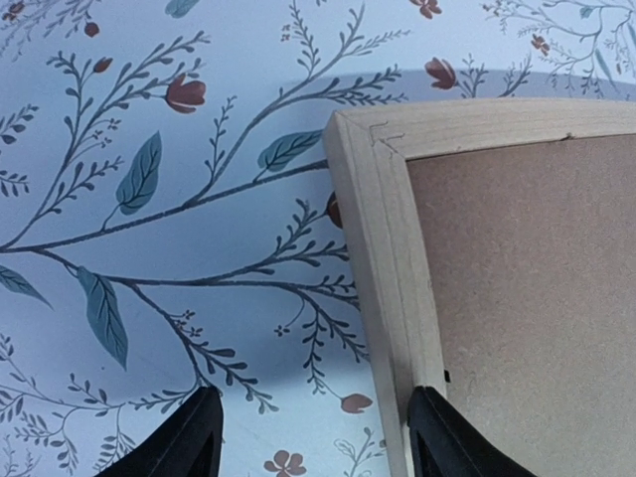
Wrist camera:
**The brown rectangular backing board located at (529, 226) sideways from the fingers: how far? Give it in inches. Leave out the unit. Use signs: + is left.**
-3.3

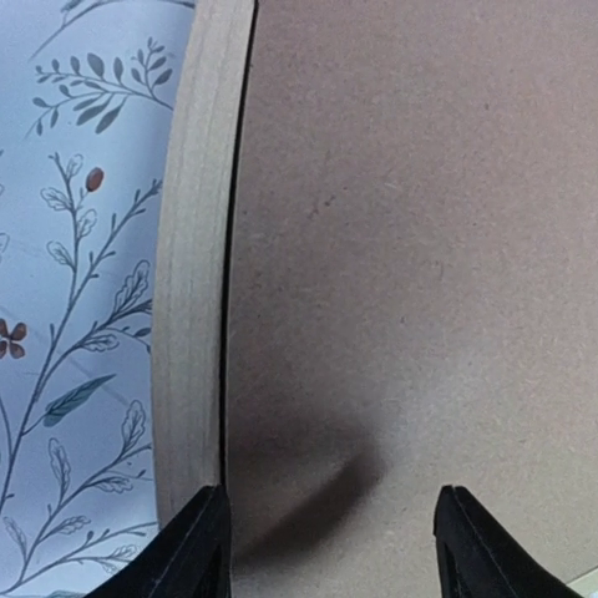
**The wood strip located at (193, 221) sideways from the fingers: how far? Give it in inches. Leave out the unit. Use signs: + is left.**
1.4

